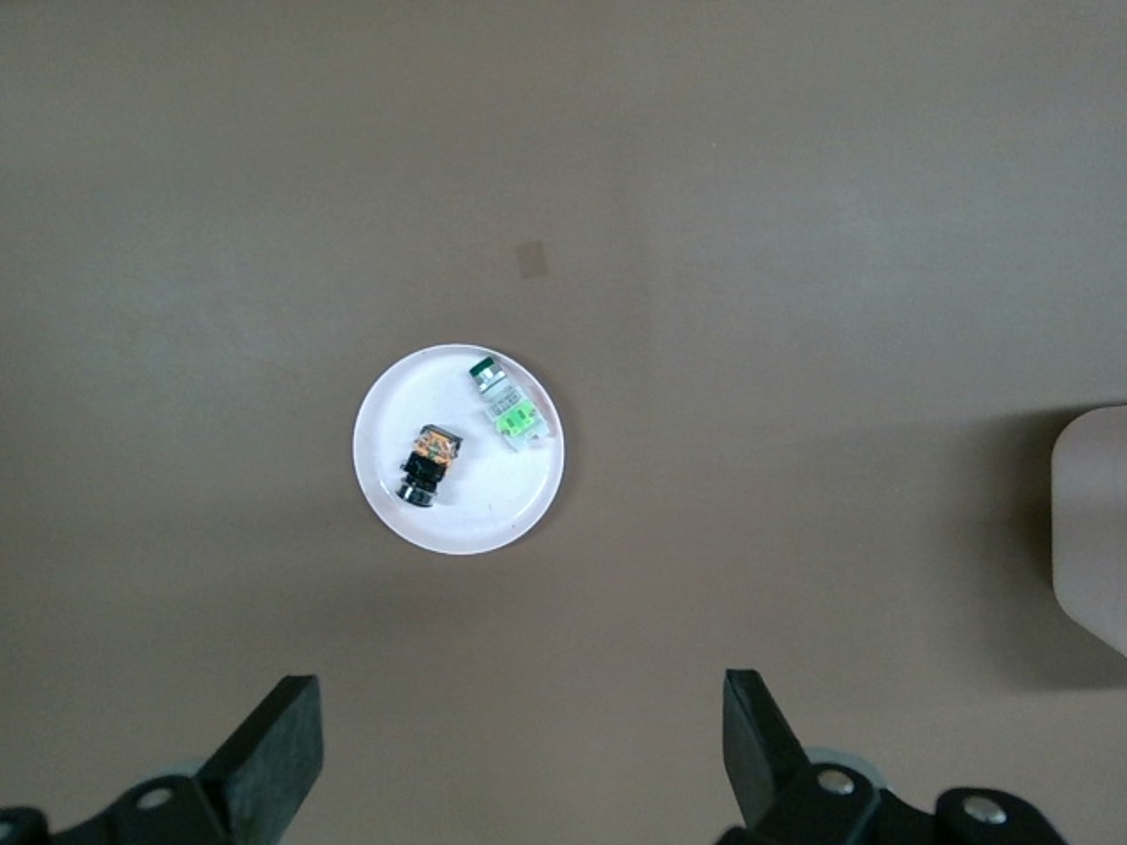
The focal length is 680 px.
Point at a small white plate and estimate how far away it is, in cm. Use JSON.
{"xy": [479, 514], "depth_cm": 61.5}
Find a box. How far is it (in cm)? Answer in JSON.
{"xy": [1096, 529], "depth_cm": 52.3}
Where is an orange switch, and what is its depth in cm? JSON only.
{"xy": [425, 465], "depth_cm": 58.5}
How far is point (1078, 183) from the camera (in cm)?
56.8
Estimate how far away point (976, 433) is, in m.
0.59
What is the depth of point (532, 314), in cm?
59.7
